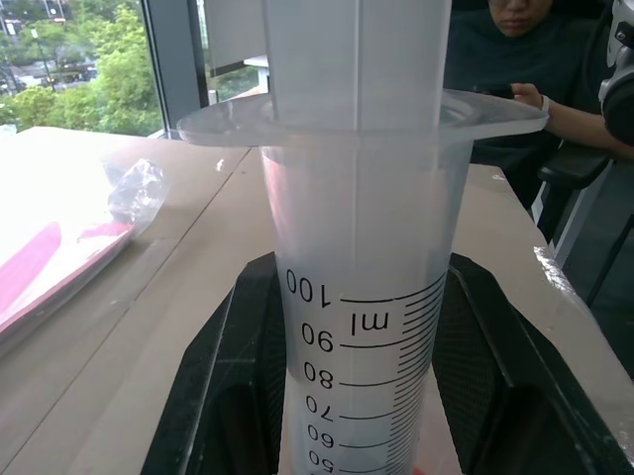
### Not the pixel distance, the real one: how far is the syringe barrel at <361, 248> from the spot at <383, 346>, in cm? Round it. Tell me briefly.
The syringe barrel at <361, 248> and the spot at <383, 346> are 2 cm apart.

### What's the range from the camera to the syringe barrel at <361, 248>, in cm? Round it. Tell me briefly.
The camera sees the syringe barrel at <361, 248> at a depth of 6 cm.

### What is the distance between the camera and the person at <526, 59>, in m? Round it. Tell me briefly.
The z-distance from the camera to the person at <526, 59> is 0.88 m.

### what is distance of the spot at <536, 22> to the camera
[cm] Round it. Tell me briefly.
Looking through the camera, the spot at <536, 22> is about 86 cm away.

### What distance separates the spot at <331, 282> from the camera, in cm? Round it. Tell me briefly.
The z-distance from the camera to the spot at <331, 282> is 7 cm.

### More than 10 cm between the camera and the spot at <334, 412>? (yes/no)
no

